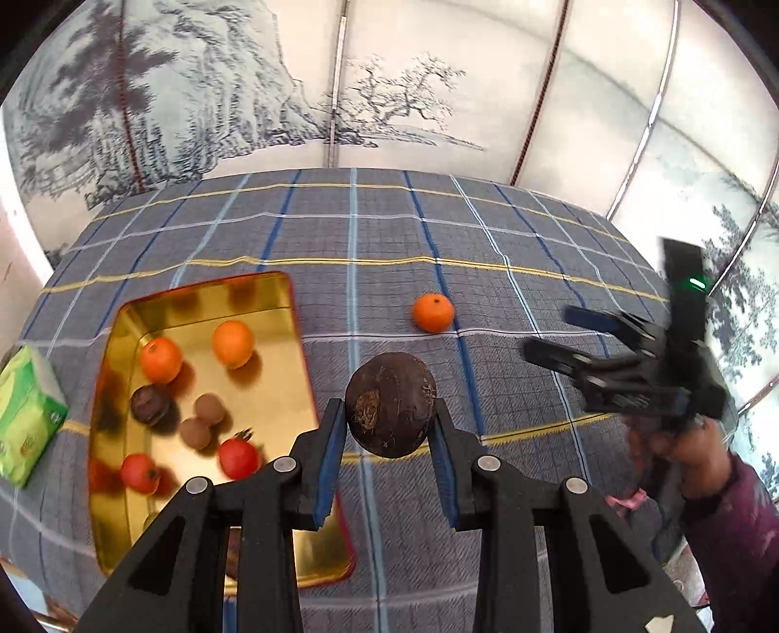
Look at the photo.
Pushing the red fruit at (x=236, y=454) from its left side in the image, would it travel toward the middle or the edge of the photo? -> the middle
If the robot shifts sideways to the camera's left, does it go away from or toward the red fruit at (x=236, y=454)? -> toward
If a second camera were placed far out along the first camera's view direction, facing back at it, which object would it see as closer, the red fruit at (x=236, y=454) or the orange at (x=434, y=310)? -> the orange
